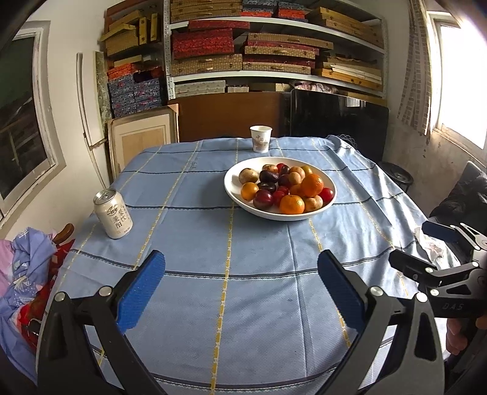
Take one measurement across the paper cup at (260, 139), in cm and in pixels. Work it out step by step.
True size ≈ 6.4 cm
Opposite edges: (251, 139), (270, 139)
Size in the image = 270 - 251 = 19 px
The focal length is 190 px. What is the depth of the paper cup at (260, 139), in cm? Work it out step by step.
Depth = focal length * true size / size in the image = 190 * 6.4 / 19 = 64.0 cm
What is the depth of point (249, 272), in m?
0.273
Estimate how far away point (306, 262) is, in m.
0.280
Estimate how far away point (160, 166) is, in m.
0.575
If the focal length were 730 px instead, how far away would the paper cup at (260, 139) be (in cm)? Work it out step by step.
Depth = focal length * true size / size in the image = 730 * 6.4 / 19 = 245.9 cm
